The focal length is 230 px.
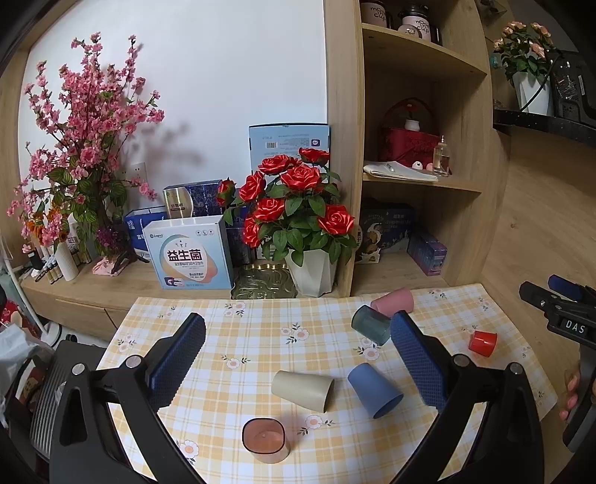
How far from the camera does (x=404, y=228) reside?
33.95 inches

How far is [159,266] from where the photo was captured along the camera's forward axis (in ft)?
2.200

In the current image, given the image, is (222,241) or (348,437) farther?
(222,241)

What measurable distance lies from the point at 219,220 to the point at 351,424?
60.8cm

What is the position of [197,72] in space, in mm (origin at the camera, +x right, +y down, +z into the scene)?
(-376, -665, 623)

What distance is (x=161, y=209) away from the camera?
82.4cm

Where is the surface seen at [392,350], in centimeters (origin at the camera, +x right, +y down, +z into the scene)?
(22.4, 24.2, 46.4)

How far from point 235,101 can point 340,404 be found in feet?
3.127

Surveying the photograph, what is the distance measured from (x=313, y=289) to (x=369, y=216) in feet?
1.055

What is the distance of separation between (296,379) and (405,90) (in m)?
0.966

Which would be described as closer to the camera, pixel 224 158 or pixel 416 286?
pixel 416 286

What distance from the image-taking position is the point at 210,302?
624mm

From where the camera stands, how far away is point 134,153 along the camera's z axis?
0.750 metres

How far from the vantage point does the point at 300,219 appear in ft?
1.638

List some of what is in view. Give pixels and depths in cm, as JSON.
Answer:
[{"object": "small red cup", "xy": [482, 343], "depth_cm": 38.2}, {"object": "yellow checked tablecloth", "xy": [261, 335], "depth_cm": 52.3}, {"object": "dark teal cup", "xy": [371, 325], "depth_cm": 48.6}, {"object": "pink cup", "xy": [394, 301], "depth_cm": 54.1}, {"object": "blue cup", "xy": [374, 390], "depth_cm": 32.3}, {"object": "gold tray", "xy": [263, 285], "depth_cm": 74.8}]

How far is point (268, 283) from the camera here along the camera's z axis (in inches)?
29.81

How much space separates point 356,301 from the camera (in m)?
0.625

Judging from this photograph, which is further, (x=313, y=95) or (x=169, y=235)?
(x=313, y=95)
